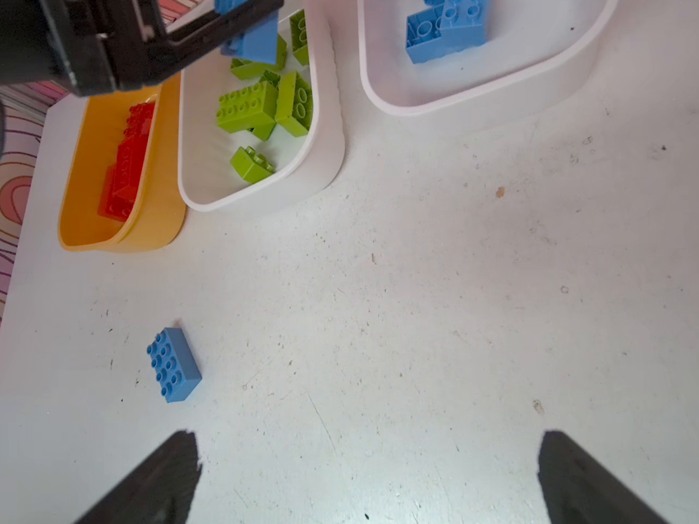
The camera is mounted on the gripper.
What is the true length of the studs-up blue brick at (178, 376), not its size in pixels?
[A] 2.0 centimetres [B] 6.7 centimetres [C] 12.3 centimetres [D] 3.7 centimetres

B

Quick check: width of the studs-up blue brick at (178, 376)?
[A] 5.6 centimetres [B] 8.1 centimetres [C] 2.6 centimetres [D] 3.8 centimetres

D

What distance is the yellow-orange container from the camera at?
[A] 39.8 centimetres [B] 69.5 centimetres [C] 121.4 centimetres [D] 212.0 centimetres

A

please estimate depth for the studs-up blue brick at (178, 376)
[A] 35.0 centimetres [B] 60.2 centimetres [C] 103.7 centimetres [D] 20.3 centimetres

A

